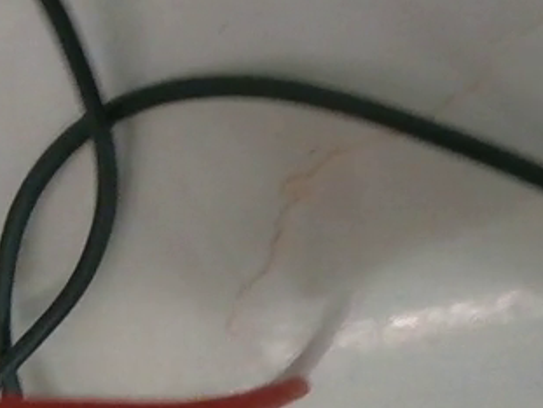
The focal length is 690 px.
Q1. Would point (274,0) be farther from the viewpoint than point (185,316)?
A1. no

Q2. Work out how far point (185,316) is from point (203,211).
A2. 0.8 inches

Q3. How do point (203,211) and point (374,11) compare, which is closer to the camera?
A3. point (374,11)

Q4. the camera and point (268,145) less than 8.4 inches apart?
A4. yes

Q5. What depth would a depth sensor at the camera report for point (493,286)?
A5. 3.7 inches

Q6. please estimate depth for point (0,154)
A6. 4.5 inches

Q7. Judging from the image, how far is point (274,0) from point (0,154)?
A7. 2.1 inches

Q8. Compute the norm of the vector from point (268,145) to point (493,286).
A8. 1.5 inches

